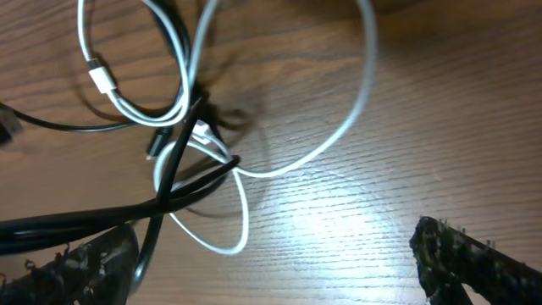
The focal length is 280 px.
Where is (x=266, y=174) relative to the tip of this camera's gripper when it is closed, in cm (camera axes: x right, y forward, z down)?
(-0.1, 9.9, -1.9)

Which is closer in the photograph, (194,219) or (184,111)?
(184,111)

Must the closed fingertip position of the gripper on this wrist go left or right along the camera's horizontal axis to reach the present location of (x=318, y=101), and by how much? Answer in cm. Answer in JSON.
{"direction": "right", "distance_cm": 3.1}

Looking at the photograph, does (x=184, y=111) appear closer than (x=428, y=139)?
No

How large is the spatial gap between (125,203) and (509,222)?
0.913 ft

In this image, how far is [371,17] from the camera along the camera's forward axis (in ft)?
0.493

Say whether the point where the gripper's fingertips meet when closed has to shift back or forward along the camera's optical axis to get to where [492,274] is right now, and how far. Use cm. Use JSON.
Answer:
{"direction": "back", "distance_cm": 3.3}

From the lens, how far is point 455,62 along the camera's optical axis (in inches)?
5.81

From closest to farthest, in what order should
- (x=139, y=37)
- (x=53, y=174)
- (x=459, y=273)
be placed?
(x=459, y=273) → (x=139, y=37) → (x=53, y=174)

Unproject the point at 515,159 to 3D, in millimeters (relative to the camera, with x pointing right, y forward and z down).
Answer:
(141, 155, 5)

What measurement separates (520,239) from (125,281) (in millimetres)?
216

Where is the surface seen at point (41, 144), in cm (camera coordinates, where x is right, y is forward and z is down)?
(-19.6, 23.6, -0.6)

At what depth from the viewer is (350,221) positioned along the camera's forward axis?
0.624 ft

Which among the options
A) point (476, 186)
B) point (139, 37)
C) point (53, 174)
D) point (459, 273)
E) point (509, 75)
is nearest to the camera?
point (459, 273)

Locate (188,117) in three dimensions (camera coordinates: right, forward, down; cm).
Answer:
(-5.3, 18.1, -2.2)

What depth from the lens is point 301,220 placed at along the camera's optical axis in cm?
19.9

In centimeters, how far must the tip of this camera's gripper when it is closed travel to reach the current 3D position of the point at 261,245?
12.5

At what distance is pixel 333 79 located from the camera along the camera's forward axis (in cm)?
16.5

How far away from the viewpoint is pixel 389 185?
176mm

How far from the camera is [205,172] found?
205mm

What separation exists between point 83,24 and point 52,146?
110 mm

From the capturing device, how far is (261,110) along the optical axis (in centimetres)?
18.1

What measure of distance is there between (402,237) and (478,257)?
0.128 meters

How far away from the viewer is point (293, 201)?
196 mm

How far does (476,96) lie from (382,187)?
0.073 meters

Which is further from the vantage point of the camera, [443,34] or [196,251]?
[196,251]

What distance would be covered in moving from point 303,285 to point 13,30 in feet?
0.972
